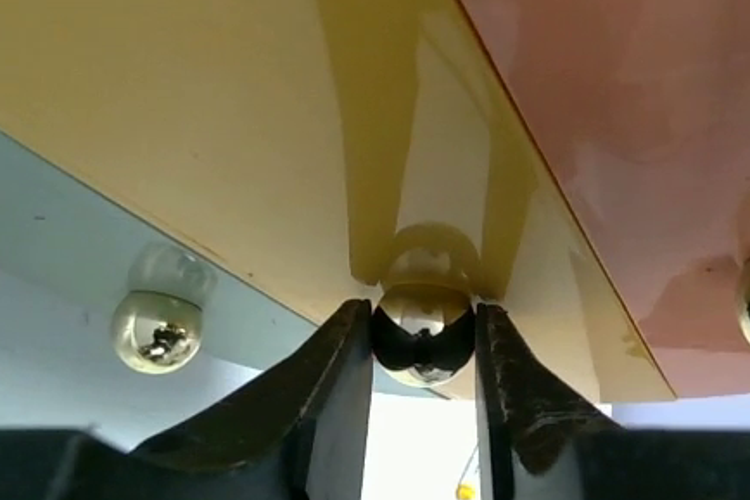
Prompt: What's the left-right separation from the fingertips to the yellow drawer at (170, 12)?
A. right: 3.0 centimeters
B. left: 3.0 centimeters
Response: B

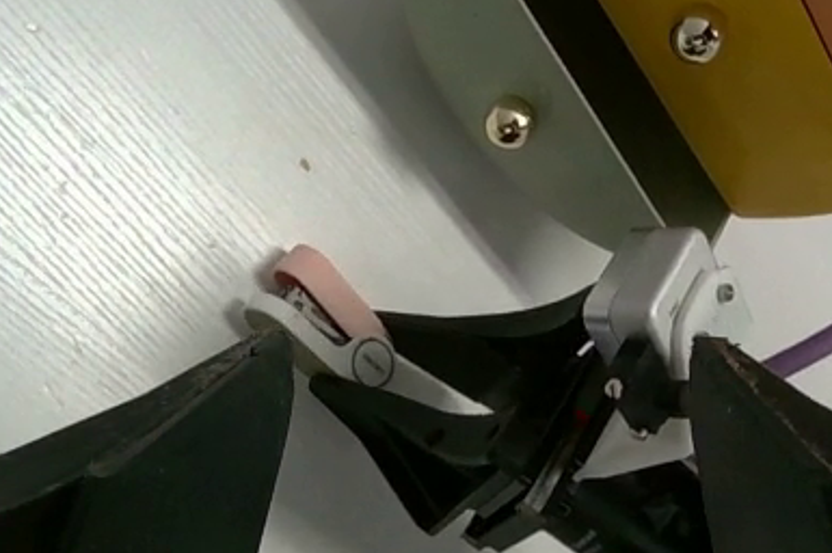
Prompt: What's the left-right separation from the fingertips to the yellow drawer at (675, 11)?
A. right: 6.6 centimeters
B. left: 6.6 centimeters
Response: A

